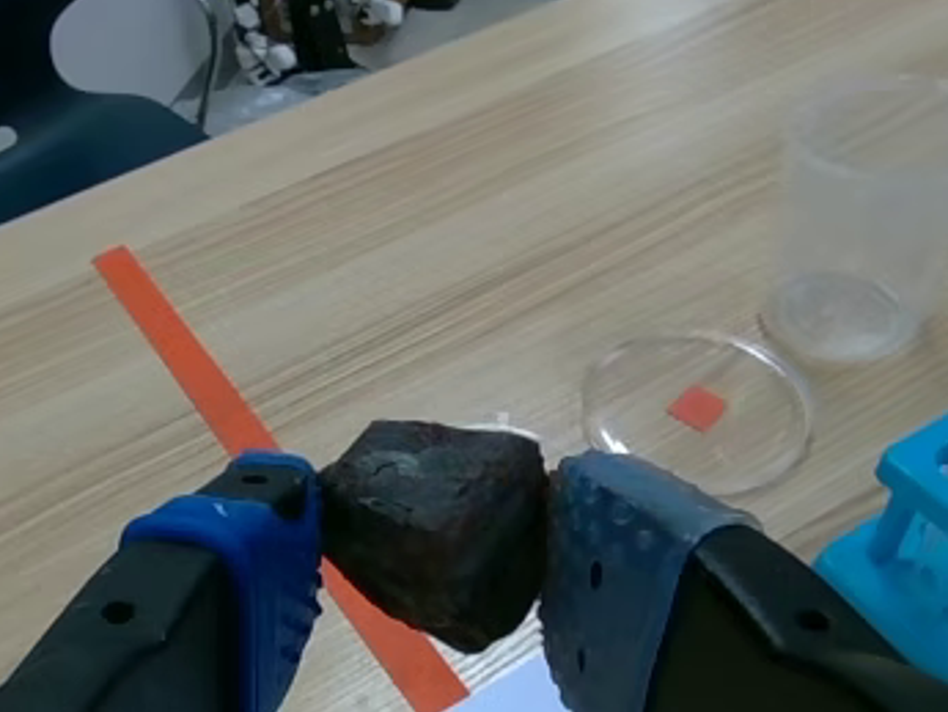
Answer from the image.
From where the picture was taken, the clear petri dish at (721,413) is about 44.5 centimetres away.
